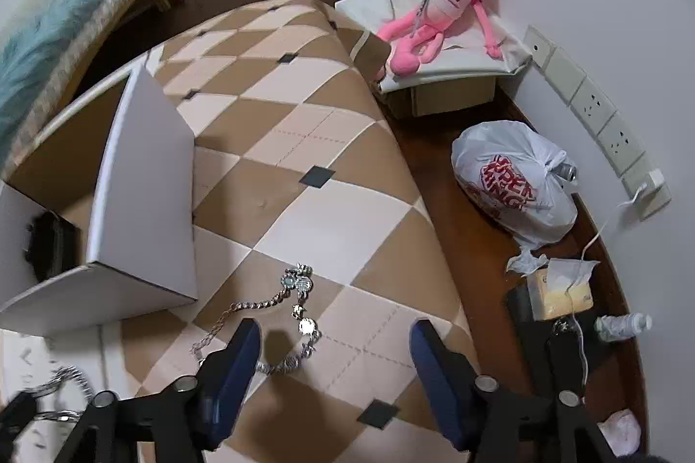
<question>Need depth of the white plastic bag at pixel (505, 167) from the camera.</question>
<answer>It's 0.429 m away.</answer>
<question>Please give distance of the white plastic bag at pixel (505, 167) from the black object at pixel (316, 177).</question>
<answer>About 0.413 m apart.</answer>
